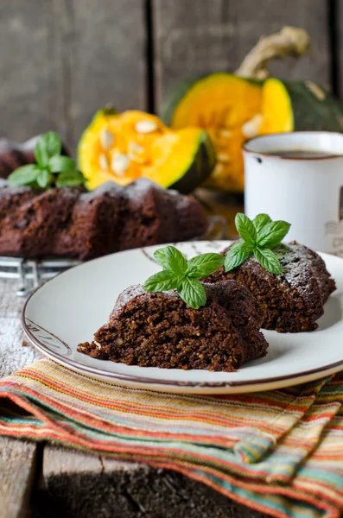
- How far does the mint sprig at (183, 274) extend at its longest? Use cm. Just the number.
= 4.4
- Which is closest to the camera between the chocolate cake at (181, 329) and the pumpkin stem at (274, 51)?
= chocolate cake
